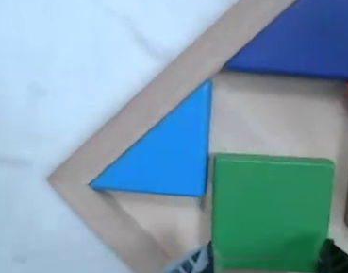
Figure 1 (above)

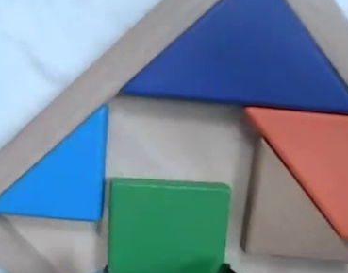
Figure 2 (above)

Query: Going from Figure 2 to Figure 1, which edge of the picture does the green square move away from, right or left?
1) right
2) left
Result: 2
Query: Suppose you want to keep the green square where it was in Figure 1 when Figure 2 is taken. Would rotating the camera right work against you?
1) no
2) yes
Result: 2
